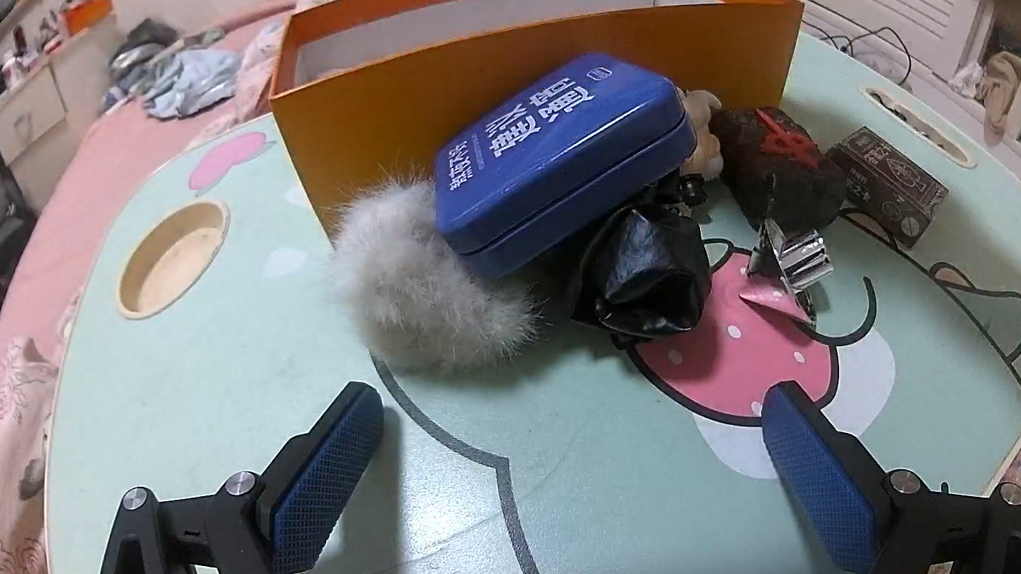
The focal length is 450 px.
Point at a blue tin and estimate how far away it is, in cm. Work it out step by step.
Position in the image: (566, 169)
Opposite edges: (438, 232), (673, 83)
Size in the image = √((673 - 438)² + (232 - 83)²) = 278 px
Real size ≈ 6.2 cm
Distance = focal length × real size / size in the image = 450 × 6.2 / 278 = 10.0 cm
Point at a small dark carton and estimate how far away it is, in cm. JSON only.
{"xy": [891, 184], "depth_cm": 14.7}
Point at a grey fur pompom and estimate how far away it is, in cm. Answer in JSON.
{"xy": [422, 287], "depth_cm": 9.3}
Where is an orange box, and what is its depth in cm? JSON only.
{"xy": [517, 52], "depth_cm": 12.6}
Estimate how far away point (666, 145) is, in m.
0.098
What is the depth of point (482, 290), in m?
0.103
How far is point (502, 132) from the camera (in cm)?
11.3
